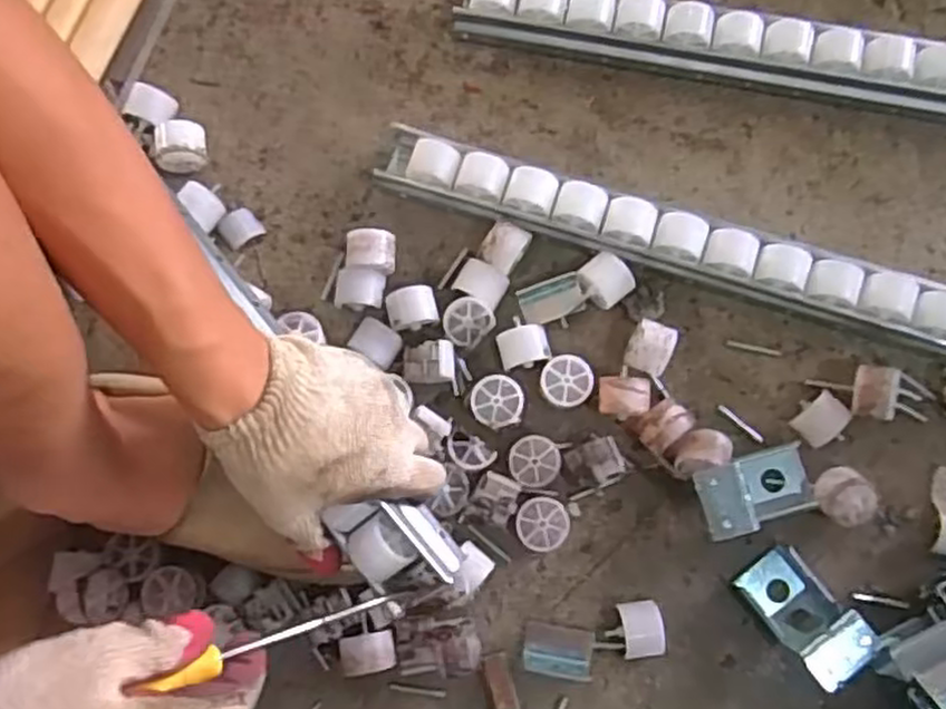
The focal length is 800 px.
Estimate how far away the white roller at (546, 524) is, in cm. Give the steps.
Opposite edges: (542, 496), (542, 553)
Physical span ≈ 3.8 cm
Apparent span = 553 − 496 = 57 px
Distance = focal length × physical span ÷ apparent span = 800 × 3.8 ÷ 57 = 53.3 cm
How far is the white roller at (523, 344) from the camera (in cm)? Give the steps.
Opposite edges: (515, 316), (529, 367)
Physical span ≈ 3.7 cm
Apparent span = √((529 − 515)² + (367 − 316)²) = 53 px
Distance = focal length × physical span ÷ apparent span = 800 × 3.7 ÷ 53 = 55.8 cm
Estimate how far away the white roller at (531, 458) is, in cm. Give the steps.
Opposite edges: (534, 434), (534, 489)
Physical span ≈ 3.8 cm
Apparent span = 489 − 434 = 55 px
Distance = focal length × physical span ÷ apparent span = 800 × 3.8 ÷ 55 = 55.3 cm
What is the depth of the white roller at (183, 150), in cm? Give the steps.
Opposite edges: (151, 147), (207, 147)
Physical span ≈ 4.2 cm
Apparent span = 207 − 151 = 56 px
Distance = focal length × physical span ÷ apparent span = 800 × 4.2 ÷ 56 = 60.0 cm
